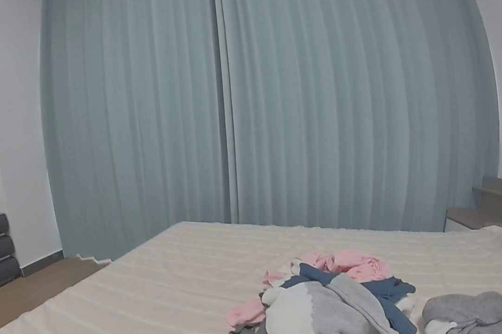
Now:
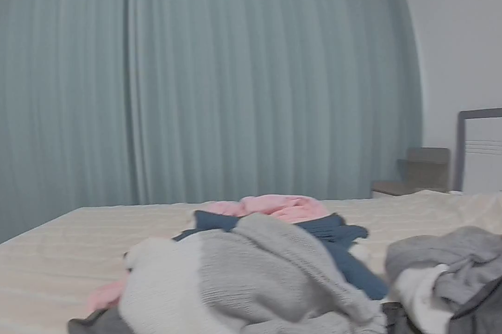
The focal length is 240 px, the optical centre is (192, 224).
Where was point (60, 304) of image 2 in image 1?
[206, 316]
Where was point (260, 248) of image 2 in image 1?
[343, 300]
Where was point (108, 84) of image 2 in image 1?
[205, 111]
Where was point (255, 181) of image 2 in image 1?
[337, 203]
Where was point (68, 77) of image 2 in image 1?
[167, 102]
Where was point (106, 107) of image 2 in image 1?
[203, 131]
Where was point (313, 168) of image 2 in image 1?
[392, 194]
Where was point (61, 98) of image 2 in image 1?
[161, 121]
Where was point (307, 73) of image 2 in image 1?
[389, 102]
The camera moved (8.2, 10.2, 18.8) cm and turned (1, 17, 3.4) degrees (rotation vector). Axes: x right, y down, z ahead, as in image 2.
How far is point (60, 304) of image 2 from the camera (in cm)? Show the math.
In image 1: (206, 316)
Lens distortion: too large to triangulate
Estimated depth ~ 31.1 cm
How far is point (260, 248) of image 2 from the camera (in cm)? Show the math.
In image 1: (343, 300)
Lens distortion: too large to triangulate
Estimated depth ~ 23.5 cm
